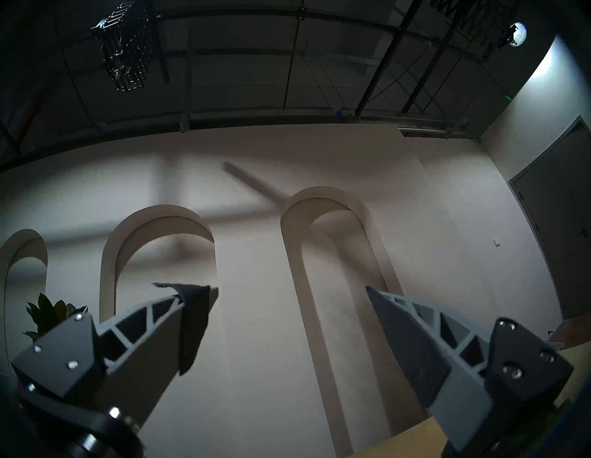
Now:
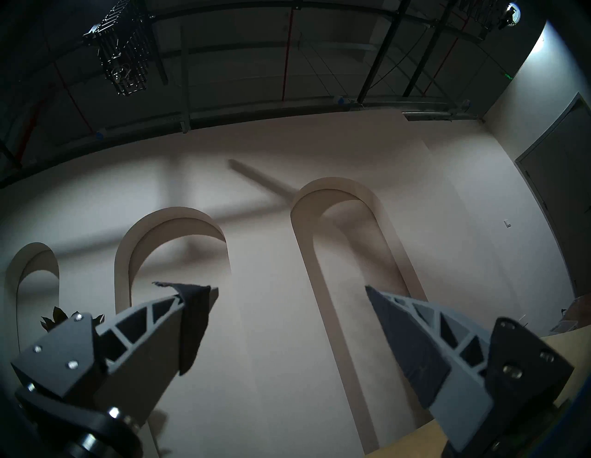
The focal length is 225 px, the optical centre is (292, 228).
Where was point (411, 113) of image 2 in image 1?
[408, 129]
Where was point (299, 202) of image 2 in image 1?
[290, 209]
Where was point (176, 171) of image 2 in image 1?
[171, 170]
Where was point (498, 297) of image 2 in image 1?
[483, 316]
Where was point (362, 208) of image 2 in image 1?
[352, 219]
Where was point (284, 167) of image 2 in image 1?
[279, 173]
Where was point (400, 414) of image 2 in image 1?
[377, 427]
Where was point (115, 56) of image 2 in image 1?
[117, 53]
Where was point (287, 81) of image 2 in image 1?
[290, 90]
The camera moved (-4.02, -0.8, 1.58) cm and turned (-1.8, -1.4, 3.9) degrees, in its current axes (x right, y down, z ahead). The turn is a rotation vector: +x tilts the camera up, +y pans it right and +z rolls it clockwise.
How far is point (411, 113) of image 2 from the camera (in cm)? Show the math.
Same point in image 1: (408, 129)
Lens distortion: too large to triangulate
Depth by eye: about 257.7 cm
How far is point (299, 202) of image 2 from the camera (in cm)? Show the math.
Same point in image 1: (290, 209)
Lens distortion: small
With the camera's turn undone = (290, 209) rotated by (1.8, 1.4, -3.9) degrees = (294, 202)
Parallax in x = 294 - 299 = -5 px, too small to triangulate
Depth by eye: about 198.6 cm
